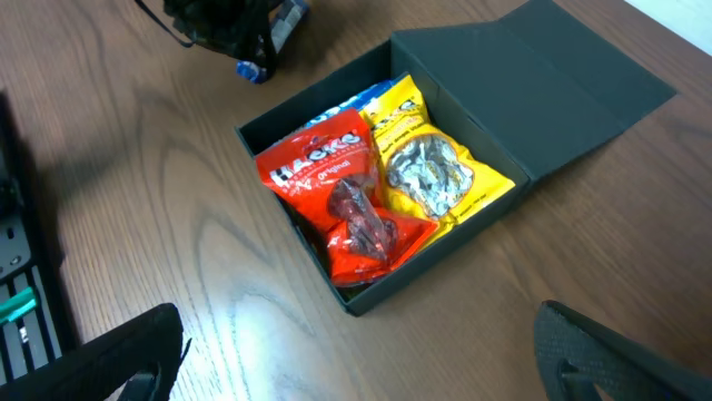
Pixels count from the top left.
The forward offset of the box seen at [535, 93] from the gripper's fingertips along the approach axis is 31.4 cm.
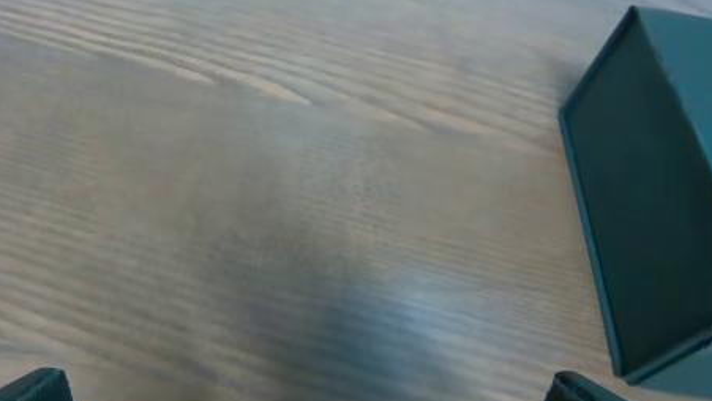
The forward offset of the box seen at [684, 111] from the gripper's fingertips along the approach axis is 14.9 cm.
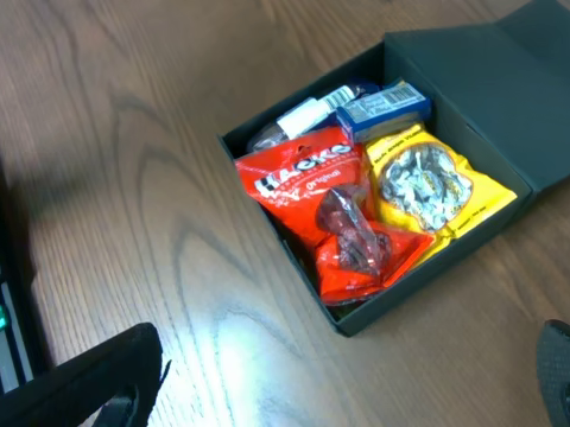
The forward offset of the box seen at [545, 96] from the gripper's fingertips along the approach axis is 32.2 cm.
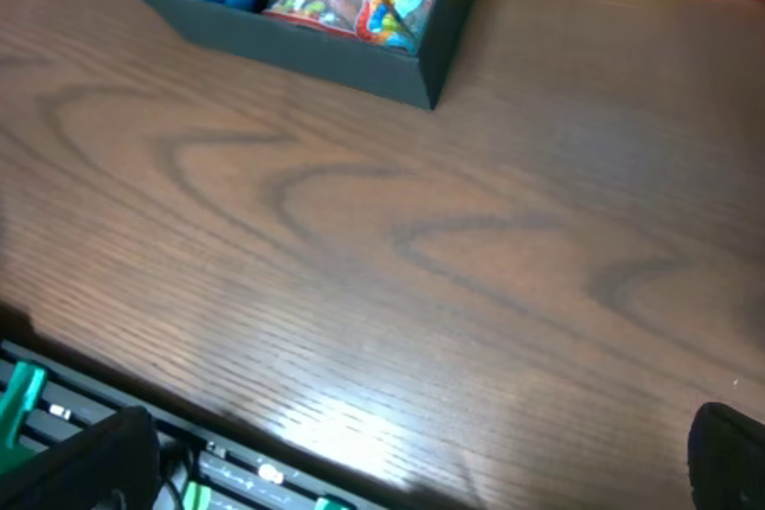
The forward offset of the box seen at [404, 76] from the gripper's fingertips along the approach axis is 28.7 cm.
